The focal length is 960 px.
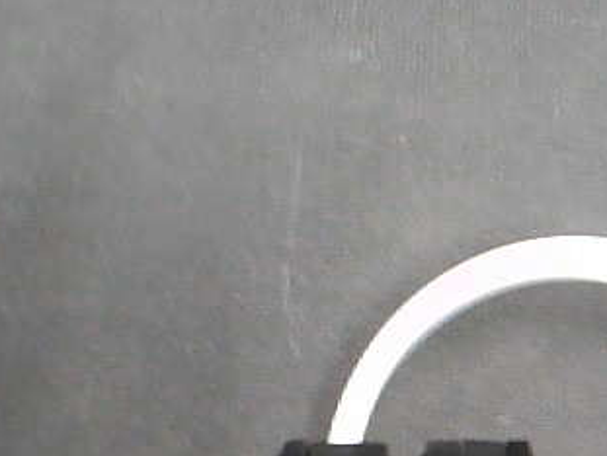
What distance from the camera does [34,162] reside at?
313 mm

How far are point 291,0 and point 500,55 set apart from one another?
0.243ft

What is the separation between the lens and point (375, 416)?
0.916 feet

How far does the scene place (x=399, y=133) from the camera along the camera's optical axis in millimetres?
314

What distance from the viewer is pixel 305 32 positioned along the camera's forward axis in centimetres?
32.8

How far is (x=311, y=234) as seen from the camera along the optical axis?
11.85 inches

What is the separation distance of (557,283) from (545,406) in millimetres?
39

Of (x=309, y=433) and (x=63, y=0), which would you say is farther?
(x=63, y=0)

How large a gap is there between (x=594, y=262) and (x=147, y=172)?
0.143 meters

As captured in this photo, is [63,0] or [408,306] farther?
[63,0]

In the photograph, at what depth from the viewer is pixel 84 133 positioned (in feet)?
1.037

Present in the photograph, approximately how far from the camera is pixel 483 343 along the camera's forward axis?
0.945 ft

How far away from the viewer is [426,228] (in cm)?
30.2

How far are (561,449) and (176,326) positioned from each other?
12.0cm

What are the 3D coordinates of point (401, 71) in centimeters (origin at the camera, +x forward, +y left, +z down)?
(32.3, -3.3, -5.3)

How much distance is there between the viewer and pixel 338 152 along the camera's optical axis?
31.1 cm

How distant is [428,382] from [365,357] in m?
0.020

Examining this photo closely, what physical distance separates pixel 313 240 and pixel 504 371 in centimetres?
7.1

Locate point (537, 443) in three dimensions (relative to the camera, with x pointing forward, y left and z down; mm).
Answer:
(278, -69, 64)

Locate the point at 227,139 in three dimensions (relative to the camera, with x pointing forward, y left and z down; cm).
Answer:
(31.4, 2.4, -2.9)
